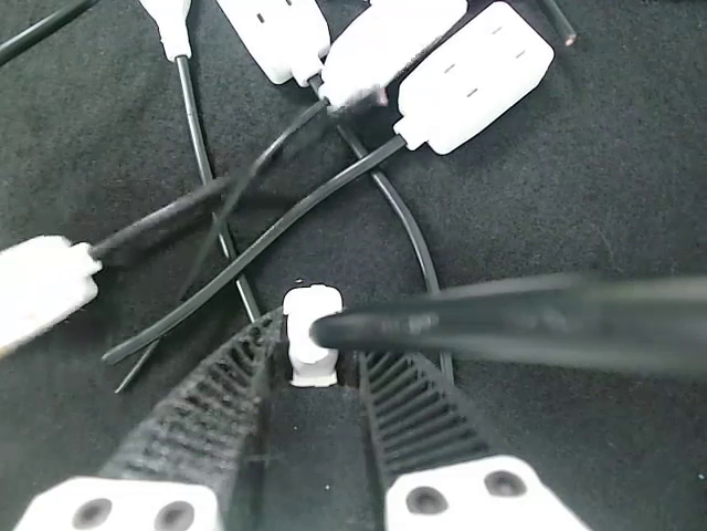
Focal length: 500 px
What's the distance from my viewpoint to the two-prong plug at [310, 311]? 5.0 inches
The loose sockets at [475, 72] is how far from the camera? 6.8 inches
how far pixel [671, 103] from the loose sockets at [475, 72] 2.9 inches
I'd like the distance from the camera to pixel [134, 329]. 7.6 inches
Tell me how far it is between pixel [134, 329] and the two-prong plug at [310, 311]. 3.8 inches
